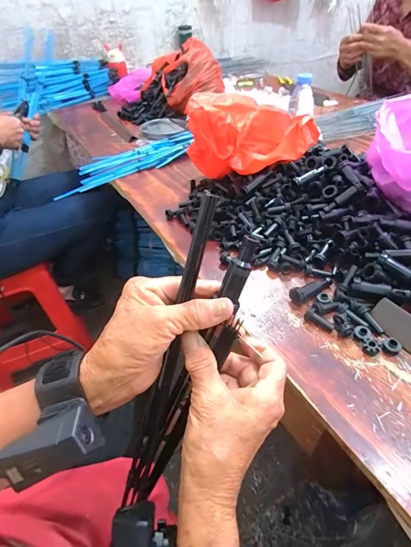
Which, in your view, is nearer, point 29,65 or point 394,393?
point 394,393

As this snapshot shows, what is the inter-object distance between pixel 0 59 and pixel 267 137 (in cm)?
115.1

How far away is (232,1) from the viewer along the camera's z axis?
1.424 meters

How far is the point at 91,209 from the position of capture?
0.958 metres

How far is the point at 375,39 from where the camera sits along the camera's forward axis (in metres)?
1.010

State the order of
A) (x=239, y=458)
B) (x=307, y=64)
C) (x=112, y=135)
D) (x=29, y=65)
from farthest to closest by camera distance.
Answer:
(x=307, y=64), (x=29, y=65), (x=112, y=135), (x=239, y=458)

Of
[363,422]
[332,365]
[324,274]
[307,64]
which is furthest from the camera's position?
[307,64]

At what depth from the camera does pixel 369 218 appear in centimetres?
47.2

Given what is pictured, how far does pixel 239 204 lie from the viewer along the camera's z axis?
574mm

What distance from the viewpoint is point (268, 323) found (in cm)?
42.3

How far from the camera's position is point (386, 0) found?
1.137 metres

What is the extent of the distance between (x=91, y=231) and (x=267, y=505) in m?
0.926

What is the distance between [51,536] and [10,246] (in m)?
0.719

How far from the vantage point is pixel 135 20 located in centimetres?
129.7

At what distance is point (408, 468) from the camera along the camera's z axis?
0.293m

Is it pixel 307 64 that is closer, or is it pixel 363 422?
pixel 363 422

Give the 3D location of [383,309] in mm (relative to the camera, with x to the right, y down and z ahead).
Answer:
(222, 46, 404)

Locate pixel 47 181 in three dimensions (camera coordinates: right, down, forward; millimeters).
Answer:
(-514, -302, 1054)

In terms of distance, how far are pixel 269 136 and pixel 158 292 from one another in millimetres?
553

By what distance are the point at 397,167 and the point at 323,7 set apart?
170.0cm

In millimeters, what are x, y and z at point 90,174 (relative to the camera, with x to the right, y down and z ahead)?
(-263, -227, 741)

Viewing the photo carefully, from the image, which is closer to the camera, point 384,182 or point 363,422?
point 363,422

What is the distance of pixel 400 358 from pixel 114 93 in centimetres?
129.0
